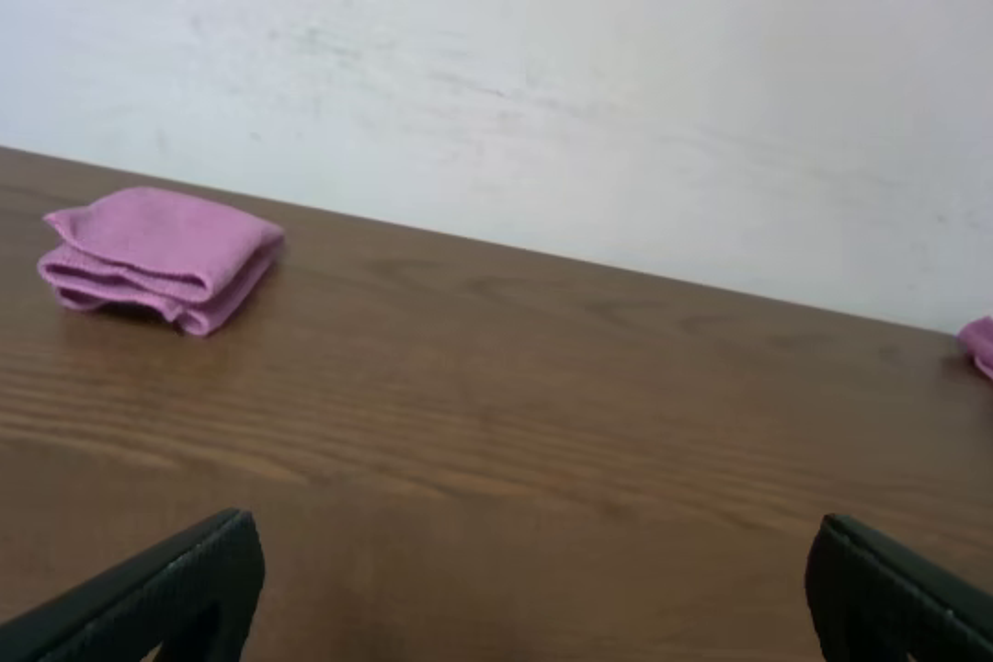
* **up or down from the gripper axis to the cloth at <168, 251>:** down
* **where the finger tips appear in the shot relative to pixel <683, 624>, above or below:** above
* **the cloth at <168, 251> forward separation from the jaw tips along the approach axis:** 11 in
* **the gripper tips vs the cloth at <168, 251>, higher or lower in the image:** lower
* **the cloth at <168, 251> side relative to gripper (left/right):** left
